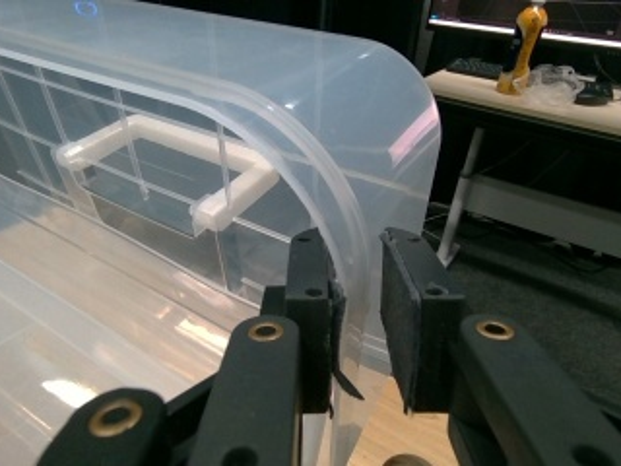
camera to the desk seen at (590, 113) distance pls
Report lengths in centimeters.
91.2 centimeters.
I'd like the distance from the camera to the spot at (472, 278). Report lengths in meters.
1.578 meters.
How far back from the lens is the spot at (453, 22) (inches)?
49.7 inches.
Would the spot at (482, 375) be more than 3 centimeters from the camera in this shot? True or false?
True.
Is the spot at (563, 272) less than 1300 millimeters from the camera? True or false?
False.
